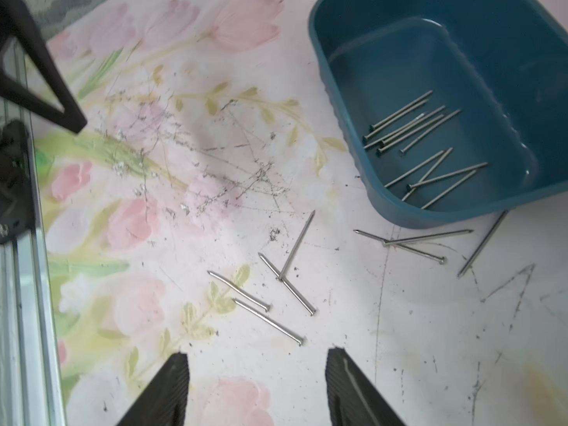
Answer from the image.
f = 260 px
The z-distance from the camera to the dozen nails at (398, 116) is 0.284 m.
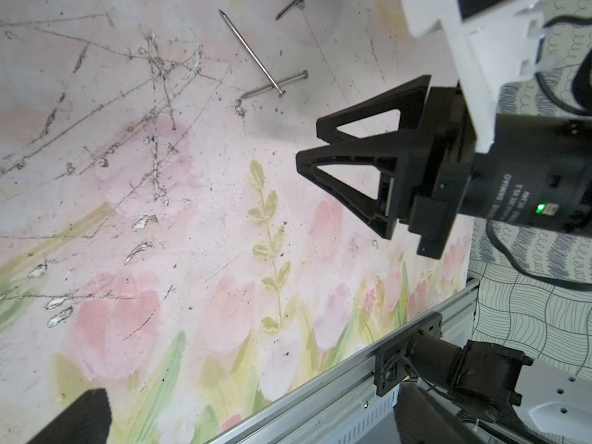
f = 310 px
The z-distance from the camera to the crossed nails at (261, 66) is 0.249 m.
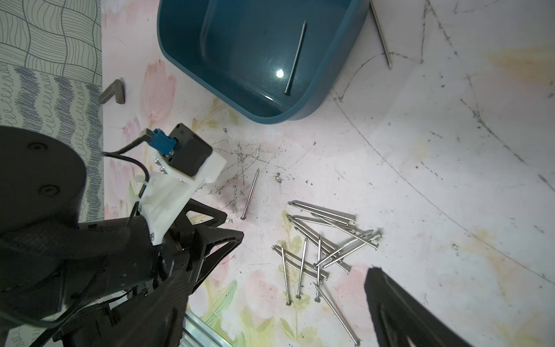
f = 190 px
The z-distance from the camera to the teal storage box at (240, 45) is 0.264 m.
